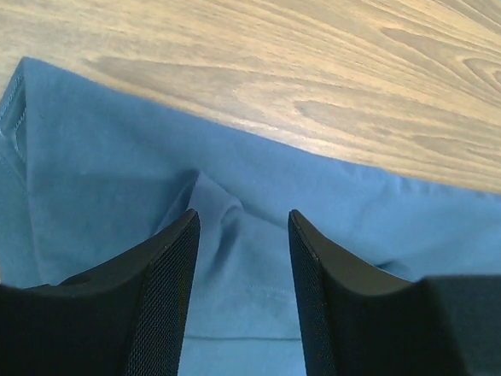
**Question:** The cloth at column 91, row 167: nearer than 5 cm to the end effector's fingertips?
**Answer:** nope

